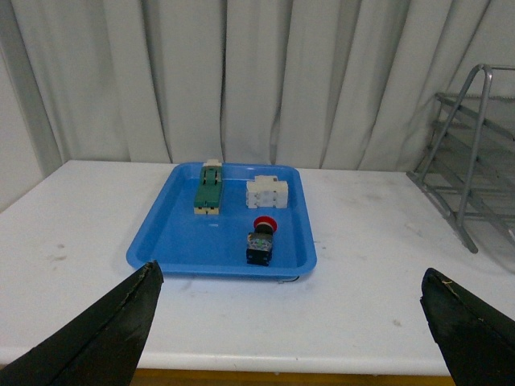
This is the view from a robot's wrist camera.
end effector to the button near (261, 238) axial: 12.1 inches.
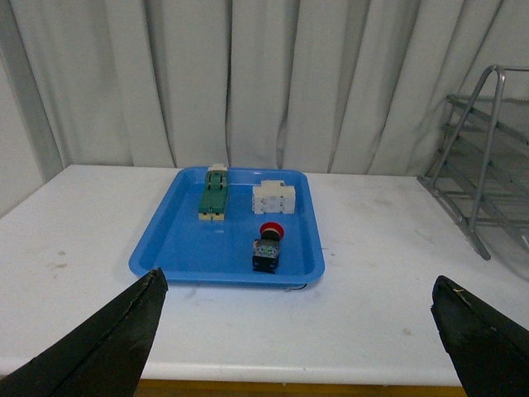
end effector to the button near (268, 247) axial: 11.8 inches.
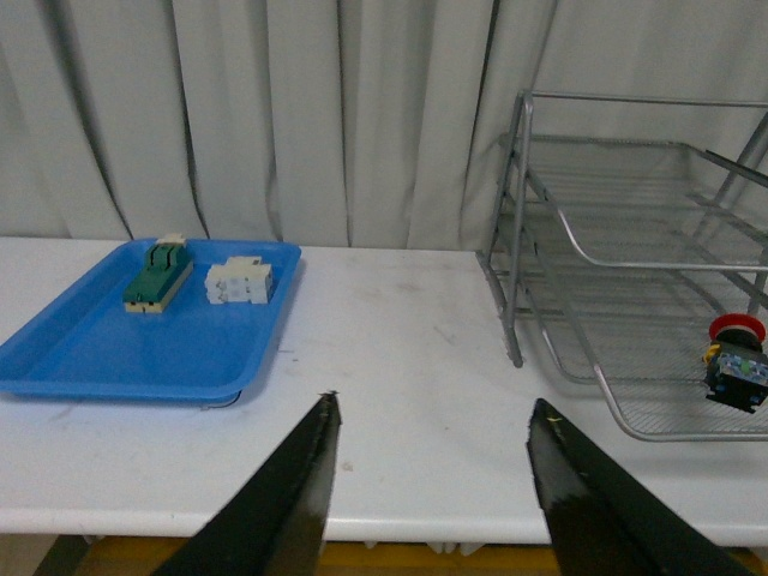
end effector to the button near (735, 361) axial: 8.0 inches.
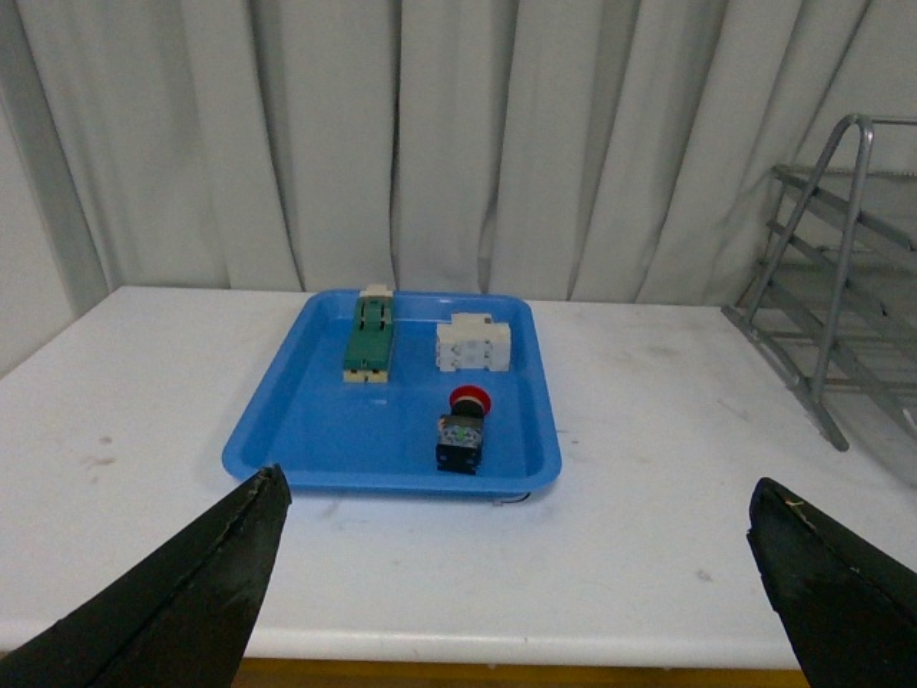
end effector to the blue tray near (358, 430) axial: 13.2 inches.
